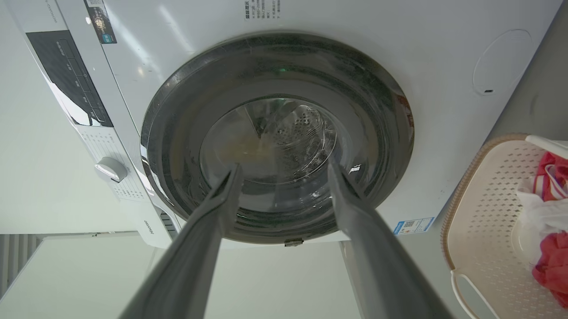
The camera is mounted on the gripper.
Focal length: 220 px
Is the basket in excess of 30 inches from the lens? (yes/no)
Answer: No.
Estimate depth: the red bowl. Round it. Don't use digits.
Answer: Not found.
